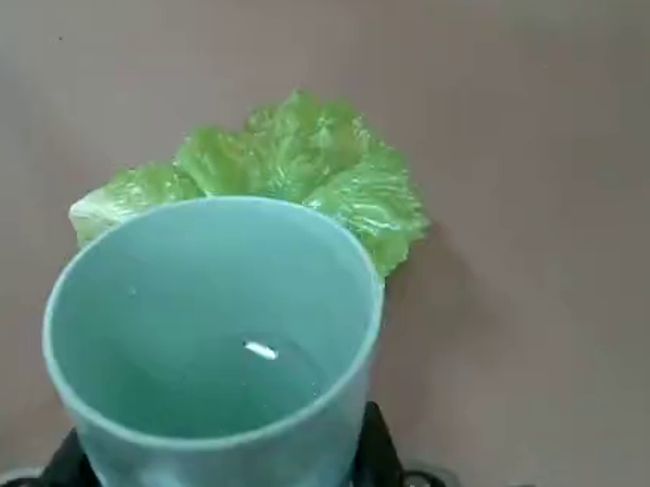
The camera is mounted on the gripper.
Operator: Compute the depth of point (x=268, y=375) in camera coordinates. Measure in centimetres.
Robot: ~15.4 centimetres.
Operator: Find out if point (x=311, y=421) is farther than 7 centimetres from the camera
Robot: Yes.
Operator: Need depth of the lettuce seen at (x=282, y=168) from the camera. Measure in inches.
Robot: ~10.3 inches.
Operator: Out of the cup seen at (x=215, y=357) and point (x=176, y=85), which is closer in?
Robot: The cup seen at (x=215, y=357).
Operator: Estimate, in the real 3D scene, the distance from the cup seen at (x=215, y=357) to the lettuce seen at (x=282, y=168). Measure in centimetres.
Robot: ~13.0 centimetres.
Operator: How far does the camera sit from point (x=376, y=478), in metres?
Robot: ~0.113 metres.
